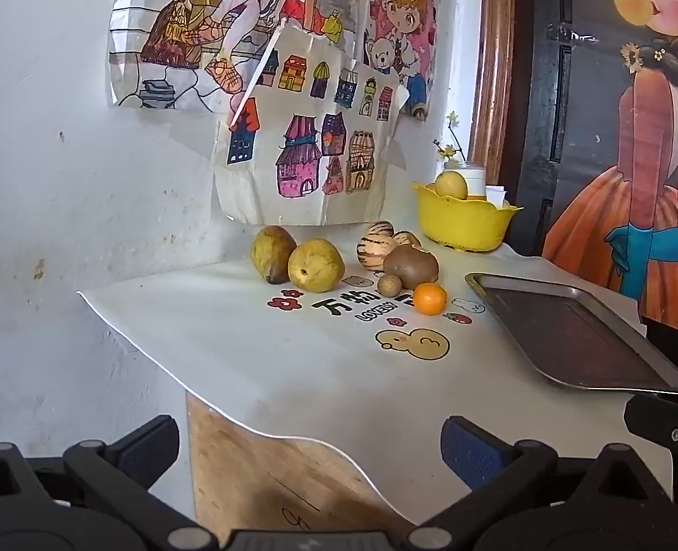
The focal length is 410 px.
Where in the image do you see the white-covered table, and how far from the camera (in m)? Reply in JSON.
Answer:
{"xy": [283, 356], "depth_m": 0.288}

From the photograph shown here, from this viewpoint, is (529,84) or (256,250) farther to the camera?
(529,84)

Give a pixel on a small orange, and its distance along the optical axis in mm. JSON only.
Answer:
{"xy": [430, 299], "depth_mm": 397}

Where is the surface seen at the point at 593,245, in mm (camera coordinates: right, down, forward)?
(650, -92, 904)

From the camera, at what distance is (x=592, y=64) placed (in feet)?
2.608

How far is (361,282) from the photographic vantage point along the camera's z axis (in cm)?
47.8

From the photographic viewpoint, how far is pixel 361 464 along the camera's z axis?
7.52 inches

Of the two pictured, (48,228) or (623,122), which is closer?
(48,228)

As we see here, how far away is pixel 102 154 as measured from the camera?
0.321 metres

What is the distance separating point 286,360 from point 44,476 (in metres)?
0.218

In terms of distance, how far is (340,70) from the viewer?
0.536 meters

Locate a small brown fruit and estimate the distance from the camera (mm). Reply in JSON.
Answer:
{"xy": [389, 285], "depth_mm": 432}

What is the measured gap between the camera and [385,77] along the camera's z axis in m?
0.617

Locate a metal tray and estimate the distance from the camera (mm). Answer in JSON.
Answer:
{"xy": [577, 332], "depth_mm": 419}

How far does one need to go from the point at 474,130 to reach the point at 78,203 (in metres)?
0.760

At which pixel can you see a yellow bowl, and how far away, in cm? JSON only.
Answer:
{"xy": [463, 220], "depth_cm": 68.6}

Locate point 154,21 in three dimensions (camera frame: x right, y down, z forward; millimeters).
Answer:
(-168, -250, 310)

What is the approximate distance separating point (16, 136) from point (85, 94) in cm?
7.2

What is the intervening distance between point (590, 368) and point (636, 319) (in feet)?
0.997

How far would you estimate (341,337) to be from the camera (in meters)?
0.329

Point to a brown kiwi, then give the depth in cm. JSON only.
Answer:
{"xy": [410, 264], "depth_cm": 46.0}

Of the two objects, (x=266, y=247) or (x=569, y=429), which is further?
(x=266, y=247)

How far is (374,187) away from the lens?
2.241ft
